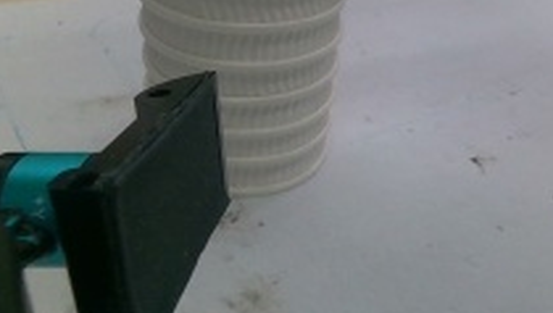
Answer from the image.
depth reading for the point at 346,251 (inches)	8.5
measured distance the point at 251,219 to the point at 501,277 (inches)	3.8
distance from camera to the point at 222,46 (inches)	7.8
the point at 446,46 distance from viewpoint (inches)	13.9
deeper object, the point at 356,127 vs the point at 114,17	point at 114,17
